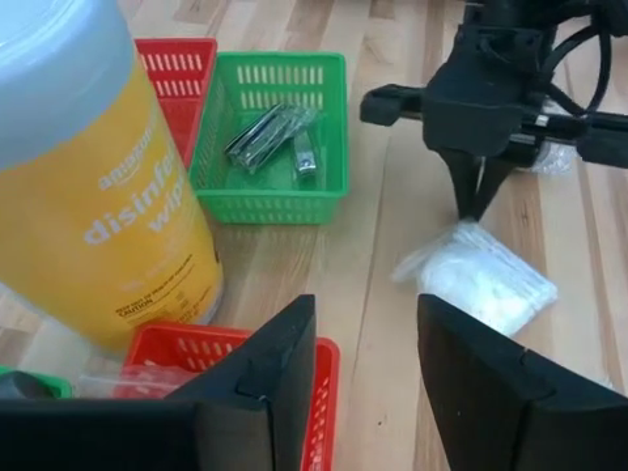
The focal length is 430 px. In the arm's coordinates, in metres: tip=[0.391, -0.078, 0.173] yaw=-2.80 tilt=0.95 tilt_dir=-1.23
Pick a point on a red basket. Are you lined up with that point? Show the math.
Red basket: pixel (161, 373)
Spot straight below the gripper: (350, 437)
Offset right in the picture ~ -0.105 m
Offset up in the picture ~ 0.025 m
Picture right, in the arm's axes = (cos(yaw), sin(yaw)) = (cos(-2.80), sin(-2.80)) = (-0.942, -0.335)
Picture up, in the arm's axes = (-sin(yaw), cos(yaw)) = (0.335, -0.942)
Move = offset right * picture right + offset up * picture up = -0.105 * (-0.942, -0.335) + 0.025 * (0.335, -0.942) = (0.107, 0.012) m
New position = tip + move = (0.391, -0.078) + (0.107, 0.012) = (0.498, -0.066) m
Distance to move = sqrt(0.107**2 + 0.012**2) = 0.108 m
Lined up (within 0.02 m)? 0.108 >= 0.02, so no
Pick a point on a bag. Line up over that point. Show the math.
Bag: pixel (480, 278)
Spot straight below the gripper: (350, 437)
Offset right in the picture ~ 0.091 m
Offset up in the picture ~ 0.098 m
Picture right, in the arm's axes = (cos(yaw), sin(yaw)) = (cos(-2.80), sin(-2.80)) = (-0.942, -0.335)
Picture up, in the arm's axes = (-sin(yaw), cos(yaw)) = (0.335, -0.942)
Move = offset right * picture right + offset up * picture up = 0.091 * (-0.942, -0.335) + 0.098 * (0.335, -0.942) = (-0.053, -0.123) m
New position = tip + move = (0.391, -0.078) + (-0.053, -0.123) = (0.338, -0.201) m
Distance to move = sqrt((-0.053)**2 + (-0.123)**2) = 0.134 m
Lined up to begin with (within 0.02 m)? 0.134 >= 0.02, so no
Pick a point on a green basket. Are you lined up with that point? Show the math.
Green basket: pixel (266, 196)
Spot straight below the gripper: (350, 437)
Offset right in the picture ~ -0.057 m
Offset up in the picture ~ 0.141 m
Picture right, in the arm's axes = (cos(yaw), sin(yaw)) = (cos(-2.80), sin(-2.80)) = (-0.942, -0.335)
Picture up, in the arm's axes = (-sin(yaw), cos(yaw)) = (0.335, -0.942)
Move = offset right * picture right + offset up * picture up = -0.057 * (-0.942, -0.335) + 0.141 * (0.335, -0.942) = (0.101, -0.114) m
New position = tip + move = (0.391, -0.078) + (0.101, -0.114) = (0.492, -0.192) m
Distance to move = sqrt(0.101**2 + (-0.114)**2) = 0.152 m
Lined up (within 0.02 m)? 0.152 >= 0.02, so no
